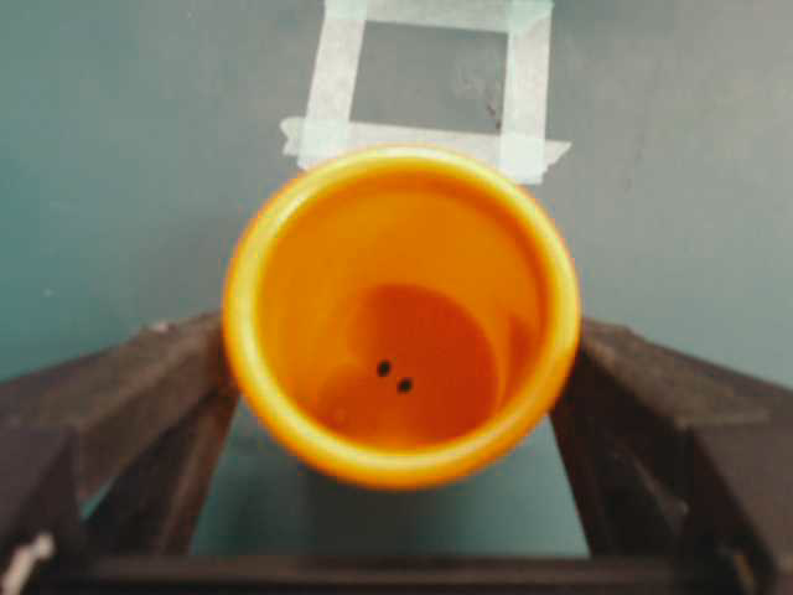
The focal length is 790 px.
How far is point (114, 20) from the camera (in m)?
0.22
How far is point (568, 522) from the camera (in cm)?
15.8
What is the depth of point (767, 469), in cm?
7.8
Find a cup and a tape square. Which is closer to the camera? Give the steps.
Cup: at (399, 316), depth: about 15.9 cm
Tape square: at (429, 86), depth: about 20.6 cm
Compare the depths: 15.9 < 20.6
Closer to the camera: cup
